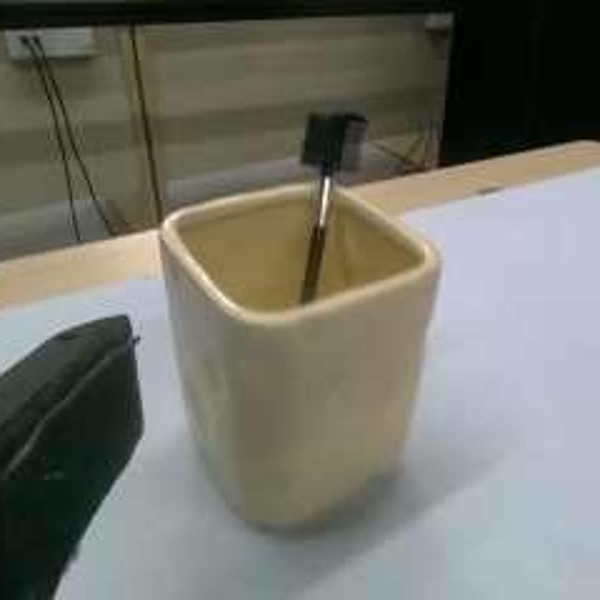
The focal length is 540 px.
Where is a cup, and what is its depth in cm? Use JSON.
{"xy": [298, 363], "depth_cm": 16.4}
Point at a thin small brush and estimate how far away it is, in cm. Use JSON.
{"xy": [326, 188], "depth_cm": 22.5}
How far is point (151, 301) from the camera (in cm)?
33.9
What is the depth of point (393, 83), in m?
1.741
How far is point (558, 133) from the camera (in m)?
1.402
